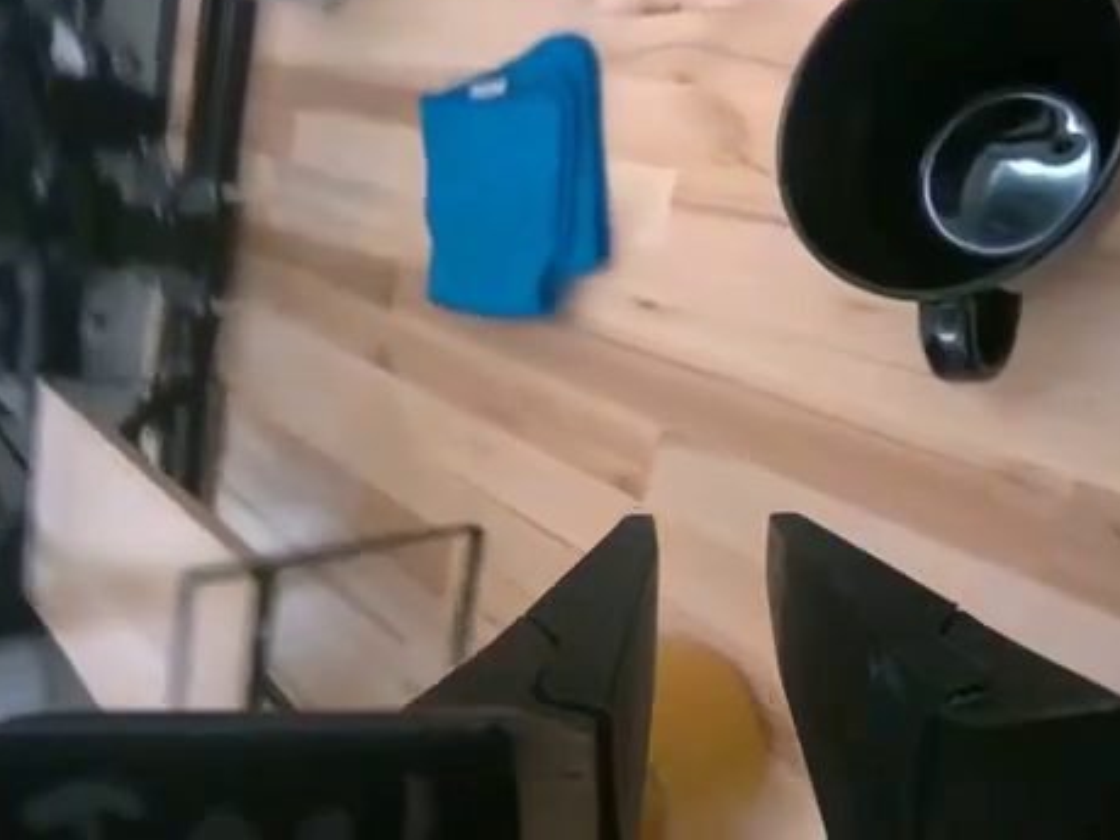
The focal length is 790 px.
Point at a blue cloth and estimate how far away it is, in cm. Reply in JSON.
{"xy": [512, 125], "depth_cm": 47.6}
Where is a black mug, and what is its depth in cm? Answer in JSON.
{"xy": [965, 88], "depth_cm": 30.3}
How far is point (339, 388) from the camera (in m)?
0.629
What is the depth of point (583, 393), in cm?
45.9
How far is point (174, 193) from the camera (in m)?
0.739
